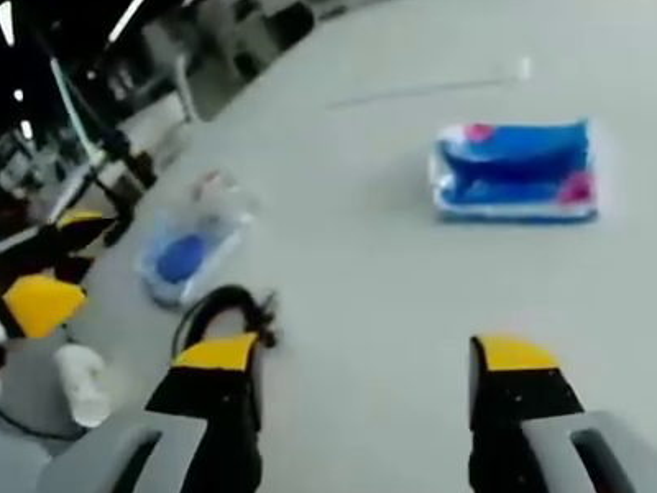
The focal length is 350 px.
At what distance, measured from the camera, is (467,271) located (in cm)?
22.8

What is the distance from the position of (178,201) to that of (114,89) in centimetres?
450.7

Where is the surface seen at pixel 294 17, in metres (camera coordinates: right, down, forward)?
(-0.364, -2.141, 2.769)

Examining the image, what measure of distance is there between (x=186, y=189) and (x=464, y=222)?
513 millimetres

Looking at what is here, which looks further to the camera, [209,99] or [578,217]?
[209,99]

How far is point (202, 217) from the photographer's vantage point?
1.494 ft

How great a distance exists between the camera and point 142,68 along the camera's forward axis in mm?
3712

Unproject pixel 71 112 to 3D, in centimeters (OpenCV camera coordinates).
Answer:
(-56.4, -25.1, 55.7)

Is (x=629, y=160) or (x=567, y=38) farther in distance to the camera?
(x=567, y=38)

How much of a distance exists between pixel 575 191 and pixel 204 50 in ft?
15.378

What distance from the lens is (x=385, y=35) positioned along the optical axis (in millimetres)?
630

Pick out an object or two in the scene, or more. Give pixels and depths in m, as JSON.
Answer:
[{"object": "blue packet", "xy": [516, 170], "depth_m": 0.233}]

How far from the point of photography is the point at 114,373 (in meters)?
0.363

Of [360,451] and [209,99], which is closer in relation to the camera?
[360,451]

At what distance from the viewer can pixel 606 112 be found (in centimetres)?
22.6

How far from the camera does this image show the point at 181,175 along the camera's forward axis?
2.208 feet

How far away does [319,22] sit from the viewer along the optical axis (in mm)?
2708

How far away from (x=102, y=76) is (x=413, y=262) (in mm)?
5010
